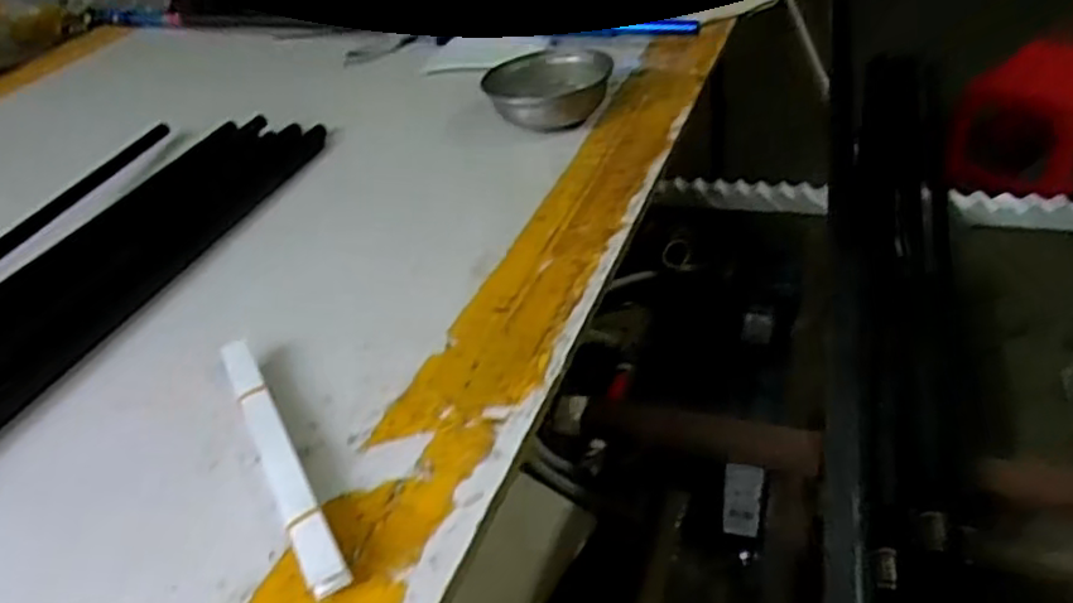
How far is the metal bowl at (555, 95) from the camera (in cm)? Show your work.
Edges: (481, 89), (613, 63)
True span ≈ 15.5 cm
Span in pixels = √((613 - 481)² + (89 - 63)²) = 135 px
Focal length ≈ 770 px
Depth = focal length × true span / span in pixels = 770 × 15.5 / 135 = 88.4 cm
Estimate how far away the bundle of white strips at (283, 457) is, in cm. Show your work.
Edges: (228, 344), (334, 593)
True span ≈ 17.7 cm
Span in pixels = √((334 - 228)² + (593 - 344)²) = 271 px
Depth = focal length × true span / span in pixels = 770 × 17.7 / 271 = 50.3 cm
